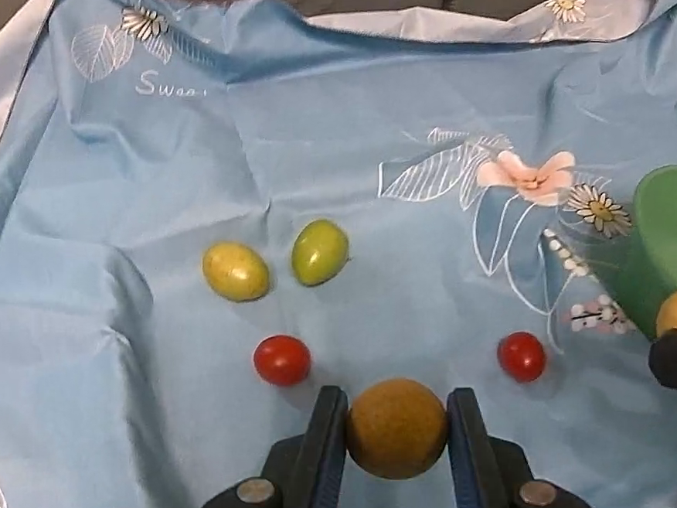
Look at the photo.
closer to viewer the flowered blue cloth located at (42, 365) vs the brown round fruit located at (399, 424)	The brown round fruit.
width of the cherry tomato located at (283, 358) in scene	31mm.
